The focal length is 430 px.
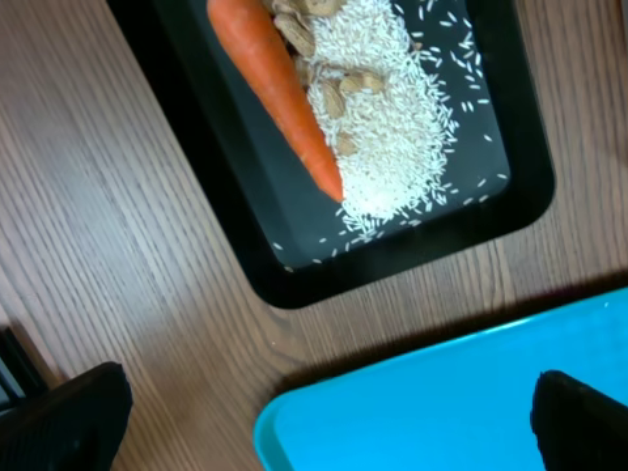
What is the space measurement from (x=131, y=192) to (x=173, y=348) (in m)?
0.122

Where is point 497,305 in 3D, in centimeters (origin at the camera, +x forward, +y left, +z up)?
(30.1, -13.3, -5.1)

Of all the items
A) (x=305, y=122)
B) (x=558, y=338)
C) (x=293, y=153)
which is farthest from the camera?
(x=558, y=338)

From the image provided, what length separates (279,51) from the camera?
0.234 m

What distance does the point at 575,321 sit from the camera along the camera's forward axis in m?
0.299

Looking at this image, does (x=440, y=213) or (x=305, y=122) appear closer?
(x=305, y=122)

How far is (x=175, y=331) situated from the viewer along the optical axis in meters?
0.324

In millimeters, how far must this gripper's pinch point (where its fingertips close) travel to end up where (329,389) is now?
249

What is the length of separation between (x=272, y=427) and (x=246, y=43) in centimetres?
28.1

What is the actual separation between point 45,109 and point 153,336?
173 mm

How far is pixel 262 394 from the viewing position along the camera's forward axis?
338 mm

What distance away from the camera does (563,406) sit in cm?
8.2

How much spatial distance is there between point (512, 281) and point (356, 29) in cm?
19.8

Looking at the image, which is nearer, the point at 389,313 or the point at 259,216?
the point at 259,216

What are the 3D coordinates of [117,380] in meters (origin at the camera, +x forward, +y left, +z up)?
(0.093, 0.042, -0.031)

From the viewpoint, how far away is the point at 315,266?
0.295 m

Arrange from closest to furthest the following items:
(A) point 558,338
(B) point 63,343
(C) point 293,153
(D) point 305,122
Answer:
(D) point 305,122 → (C) point 293,153 → (A) point 558,338 → (B) point 63,343

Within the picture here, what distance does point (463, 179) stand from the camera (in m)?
0.271

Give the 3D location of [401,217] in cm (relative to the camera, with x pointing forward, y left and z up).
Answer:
(28.1, -5.8, 1.2)

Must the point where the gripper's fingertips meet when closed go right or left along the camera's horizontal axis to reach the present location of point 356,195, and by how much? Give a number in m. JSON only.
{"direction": "right", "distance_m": 0.024}

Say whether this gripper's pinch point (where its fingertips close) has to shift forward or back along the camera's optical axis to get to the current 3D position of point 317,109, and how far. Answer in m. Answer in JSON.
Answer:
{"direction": "forward", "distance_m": 0.152}

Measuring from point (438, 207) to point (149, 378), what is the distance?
0.843ft

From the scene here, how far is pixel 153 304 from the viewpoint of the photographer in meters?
0.318

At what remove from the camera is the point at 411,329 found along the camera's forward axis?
1.022ft

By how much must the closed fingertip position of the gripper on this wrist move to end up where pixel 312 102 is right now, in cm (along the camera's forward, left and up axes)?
(15.1, 0.4, 11.1)

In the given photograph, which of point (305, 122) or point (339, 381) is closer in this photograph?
point (305, 122)

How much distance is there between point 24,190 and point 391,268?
0.829 feet
